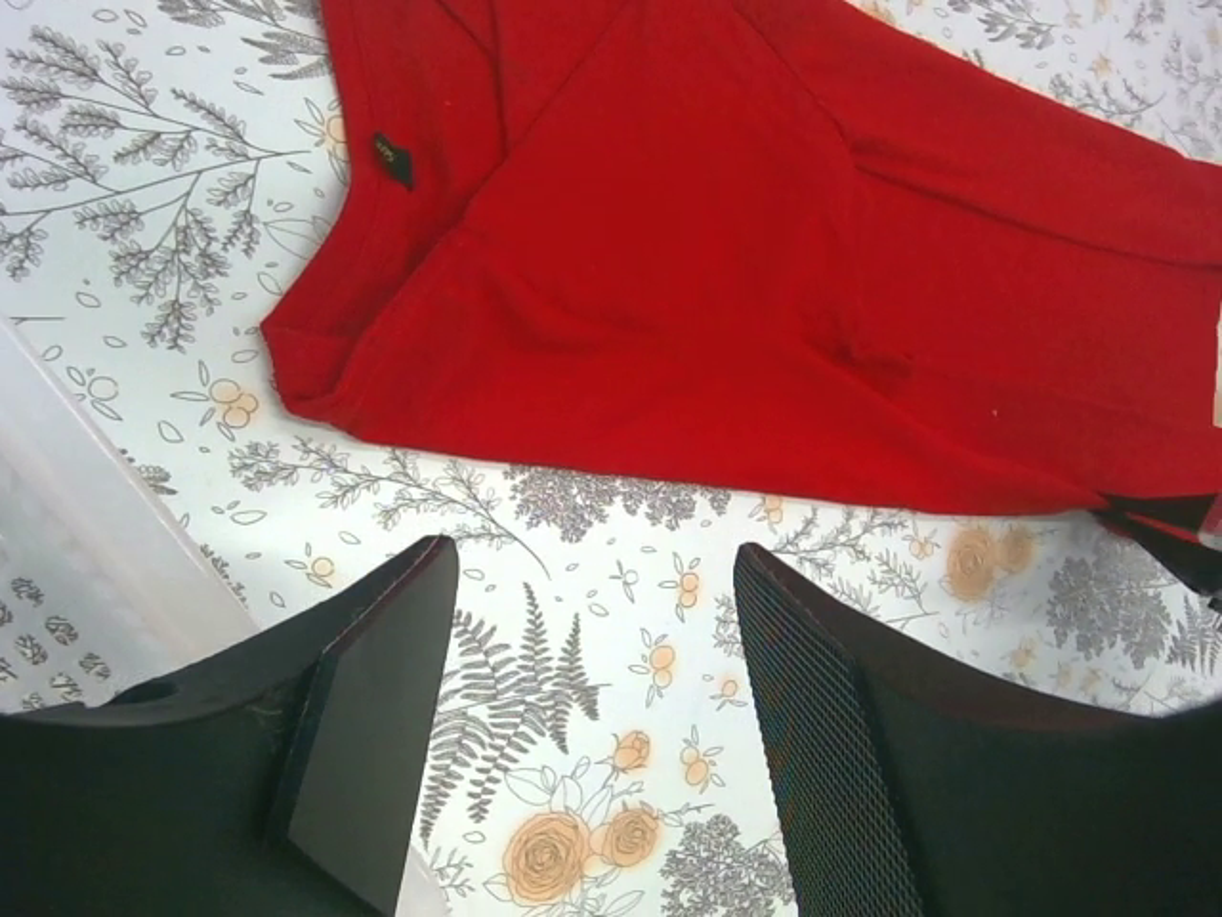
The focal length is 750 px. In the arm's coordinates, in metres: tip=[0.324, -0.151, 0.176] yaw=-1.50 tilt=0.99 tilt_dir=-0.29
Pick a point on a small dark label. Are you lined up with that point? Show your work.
Small dark label: pixel (396, 161)
Where the gripper would land if lowered vertically: (398, 517)
Offset right in the image ≈ -0.004 m
Offset up in the image ≈ 0.135 m
Image right, in the arm's axes = (cos(yaw), sin(yaw)) = (cos(-1.50), sin(-1.50)) = (0.071, -0.997)
Image up, in the arm's axes = (-sin(yaw), cos(yaw)) = (0.997, 0.071)
Move = offset right × image right + offset up × image up = -0.004 × (0.071, -0.997) + 0.135 × (0.997, 0.071) = (0.134, 0.014) m
Goal = tip + move = (0.324, -0.151) + (0.134, 0.014) = (0.458, -0.137) m
Length of the move = √(0.134² + 0.014²) = 0.135 m
Lined up (within 0.02 m)? 0.135 ≥ 0.02, so no
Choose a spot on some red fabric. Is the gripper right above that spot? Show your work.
Red fabric: pixel (736, 243)
Where the gripper would land if lowered vertically: (398, 517)
Offset right in the image ≈ 0.151 m
Offset up in the image ≈ 0.125 m
Image right, in the arm's axes = (cos(yaw), sin(yaw)) = (cos(-1.50), sin(-1.50)) = (0.071, -0.997)
Image up, in the arm's axes = (-sin(yaw), cos(yaw)) = (0.997, 0.071)
Move = offset right × image right + offset up × image up = 0.151 × (0.071, -0.997) + 0.125 × (0.997, 0.071) = (0.135, -0.142) m
Goal = tip + move = (0.324, -0.151) + (0.135, -0.142) = (0.459, -0.293) m
Length of the move = √(0.135² + (-0.142)²) = 0.196 m
Lined up (within 0.02 m)? 0.196 ≥ 0.02, so no
